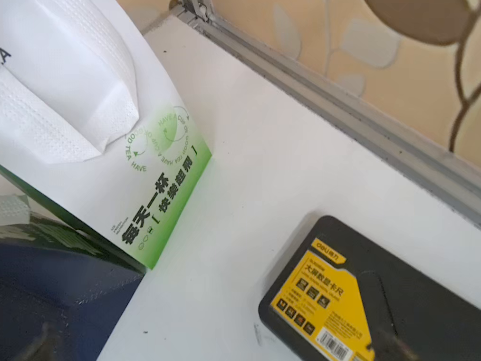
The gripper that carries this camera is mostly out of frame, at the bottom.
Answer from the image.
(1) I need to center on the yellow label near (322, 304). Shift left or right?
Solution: Right, I think.
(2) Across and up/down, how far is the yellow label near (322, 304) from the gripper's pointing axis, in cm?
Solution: It's 7.7 cm right and 8.3 cm down.
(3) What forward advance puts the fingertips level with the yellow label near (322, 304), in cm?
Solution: 9.8 cm forward.
